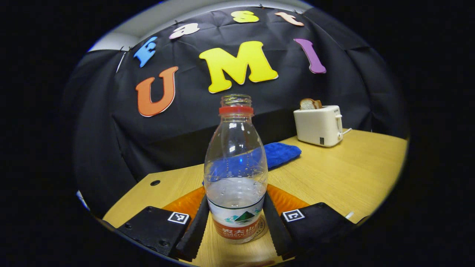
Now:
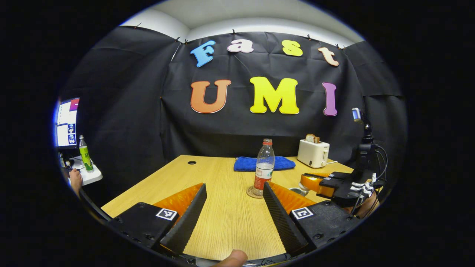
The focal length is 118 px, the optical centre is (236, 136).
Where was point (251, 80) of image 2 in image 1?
[201, 55]
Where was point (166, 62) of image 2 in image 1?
[110, 75]
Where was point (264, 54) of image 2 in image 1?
[212, 28]
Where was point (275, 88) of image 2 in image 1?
[235, 55]
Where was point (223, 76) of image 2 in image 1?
[168, 65]
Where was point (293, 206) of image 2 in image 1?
on the gripper
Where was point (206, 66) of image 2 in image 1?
[149, 63]
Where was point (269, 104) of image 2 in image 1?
[233, 75]
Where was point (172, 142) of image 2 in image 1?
[138, 161]
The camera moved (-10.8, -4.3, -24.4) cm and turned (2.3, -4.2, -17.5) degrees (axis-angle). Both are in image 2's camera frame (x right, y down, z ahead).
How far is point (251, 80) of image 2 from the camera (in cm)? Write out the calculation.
Same point in image 1: (201, 55)
Lens distortion: too large to triangulate
Estimated depth: about 73.9 cm
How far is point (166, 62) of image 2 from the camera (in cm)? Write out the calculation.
Same point in image 1: (110, 75)
Lens distortion: too large to triangulate
Estimated depth: about 68.7 cm
